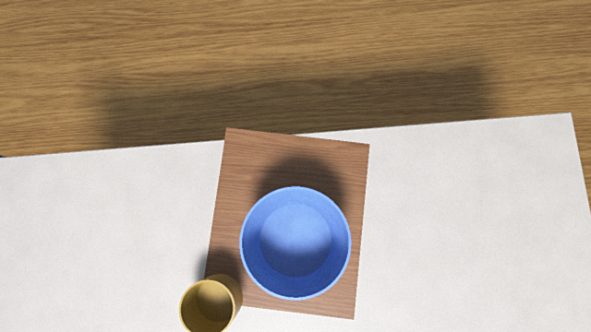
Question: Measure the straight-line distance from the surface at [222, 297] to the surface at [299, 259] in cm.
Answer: 16

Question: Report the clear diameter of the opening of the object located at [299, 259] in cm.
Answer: 16

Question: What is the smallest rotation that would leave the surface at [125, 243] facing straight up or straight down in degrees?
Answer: 0

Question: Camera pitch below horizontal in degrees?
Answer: 81

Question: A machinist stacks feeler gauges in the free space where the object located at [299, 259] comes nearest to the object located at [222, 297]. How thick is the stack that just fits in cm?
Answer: 5

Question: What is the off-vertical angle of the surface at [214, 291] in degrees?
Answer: 90

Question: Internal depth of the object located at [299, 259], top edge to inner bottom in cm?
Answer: 14

